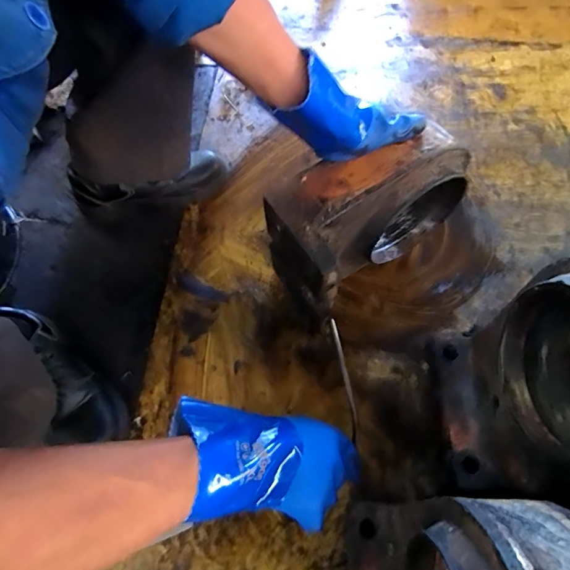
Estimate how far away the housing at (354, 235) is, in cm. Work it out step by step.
Opposite edges: (278, 276), (449, 134)
True size ≈ 33.1 cm
Size in the image = √((449 − 278)² + (276 − 134)²) = 222 px
Focal length ≈ 380 px
Distance = focal length × true size / size in the image = 380 × 33.1 / 222 = 56.7 cm
